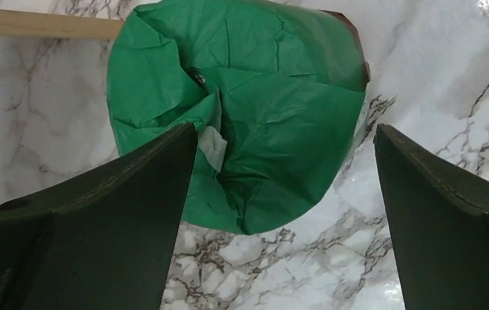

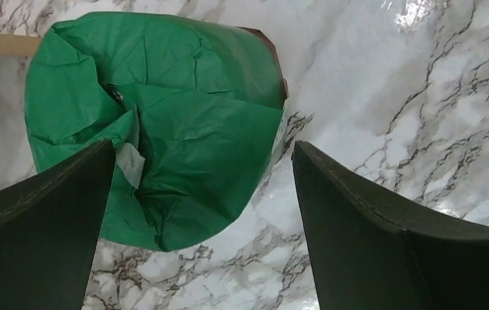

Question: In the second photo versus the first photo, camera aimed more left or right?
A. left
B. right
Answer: B.

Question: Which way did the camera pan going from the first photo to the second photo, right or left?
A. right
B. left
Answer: A.

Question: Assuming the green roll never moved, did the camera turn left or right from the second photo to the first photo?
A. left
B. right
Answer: A.

